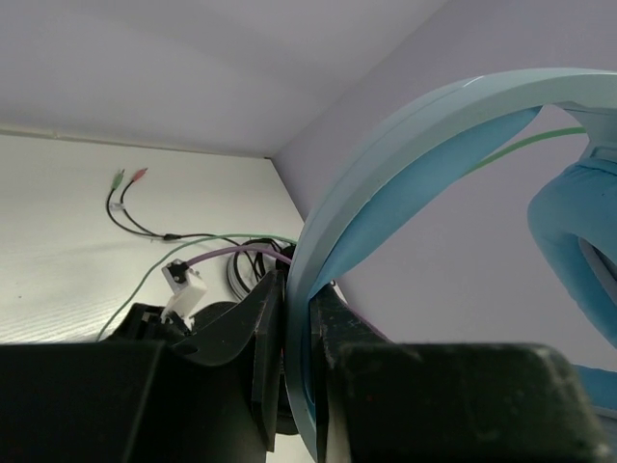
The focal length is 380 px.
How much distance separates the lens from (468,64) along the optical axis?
765 millimetres

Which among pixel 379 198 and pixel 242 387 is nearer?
pixel 242 387

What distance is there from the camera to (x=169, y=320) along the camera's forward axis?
0.42m

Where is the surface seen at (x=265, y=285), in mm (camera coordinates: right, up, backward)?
(-15, -16, -124)

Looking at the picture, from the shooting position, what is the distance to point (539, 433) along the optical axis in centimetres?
2.9

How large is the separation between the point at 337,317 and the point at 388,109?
0.85 metres

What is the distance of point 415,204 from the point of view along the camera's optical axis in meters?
0.12

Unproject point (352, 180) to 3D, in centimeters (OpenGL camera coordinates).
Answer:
(1.2, 1.6, -11.1)

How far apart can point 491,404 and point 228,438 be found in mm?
49

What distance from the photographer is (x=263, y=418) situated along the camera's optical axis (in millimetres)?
87

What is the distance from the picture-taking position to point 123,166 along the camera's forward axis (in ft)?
2.12

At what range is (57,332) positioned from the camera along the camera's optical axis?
1.469 feet

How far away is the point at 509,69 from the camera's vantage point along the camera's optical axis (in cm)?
72.7

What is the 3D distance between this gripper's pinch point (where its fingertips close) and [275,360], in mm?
46

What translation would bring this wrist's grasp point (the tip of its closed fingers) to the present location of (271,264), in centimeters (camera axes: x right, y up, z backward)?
(-7.8, -4.2, -64.6)

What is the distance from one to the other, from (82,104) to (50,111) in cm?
4.4

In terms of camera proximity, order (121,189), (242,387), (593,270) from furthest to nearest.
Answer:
(121,189)
(593,270)
(242,387)

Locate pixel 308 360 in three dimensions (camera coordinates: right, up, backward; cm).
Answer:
(-0.1, -4.0, -12.3)

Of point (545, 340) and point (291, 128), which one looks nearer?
point (545, 340)

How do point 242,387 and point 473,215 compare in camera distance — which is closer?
point 242,387

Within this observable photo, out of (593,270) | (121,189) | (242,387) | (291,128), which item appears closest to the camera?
(242,387)

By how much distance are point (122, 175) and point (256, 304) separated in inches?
24.63

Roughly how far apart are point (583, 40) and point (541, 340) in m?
0.56

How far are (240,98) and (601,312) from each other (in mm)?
709

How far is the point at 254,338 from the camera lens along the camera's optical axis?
8.2cm

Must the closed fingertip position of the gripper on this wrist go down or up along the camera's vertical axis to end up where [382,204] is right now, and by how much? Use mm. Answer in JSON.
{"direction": "up", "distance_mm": 26}

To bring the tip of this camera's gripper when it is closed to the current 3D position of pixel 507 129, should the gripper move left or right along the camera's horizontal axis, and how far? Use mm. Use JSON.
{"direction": "right", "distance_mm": 64}
